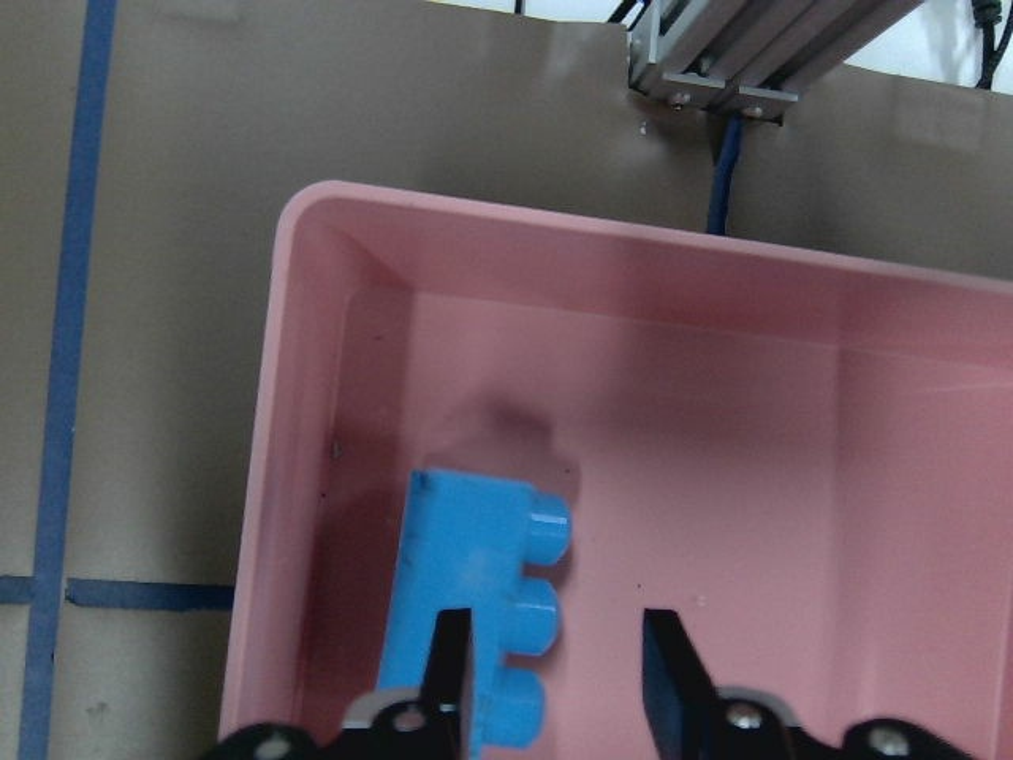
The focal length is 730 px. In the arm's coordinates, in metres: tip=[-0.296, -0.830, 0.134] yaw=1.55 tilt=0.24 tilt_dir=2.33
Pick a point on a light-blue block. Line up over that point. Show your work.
Light-blue block: at (472, 529)
Where the gripper would land: (506, 568)
Gap right in the image ≈ -0.011 m
Gap up in the image ≈ 0.014 m
Image right, in the arm's axes = (cos(yaw), sin(yaw)) = (cos(1.55), sin(1.55)) = (0.021, 1.000)
Image up, in the arm's axes = (-sin(yaw), cos(yaw)) = (-1.000, 0.021)
Move = gap right * image right + gap up * image up = -0.011 * (0.021, 1.000) + 0.014 * (-1.000, 0.021) = (-0.014, -0.011) m
Target = tip + move = (-0.296, -0.830) + (-0.014, -0.011) = (-0.310, -0.841) m
Distance to move = sqrt((-0.014)^2 + (-0.011)^2) = 0.018 m
Lined up to begin with (within 0.02 m)? 0.018 < 0.02, so yes
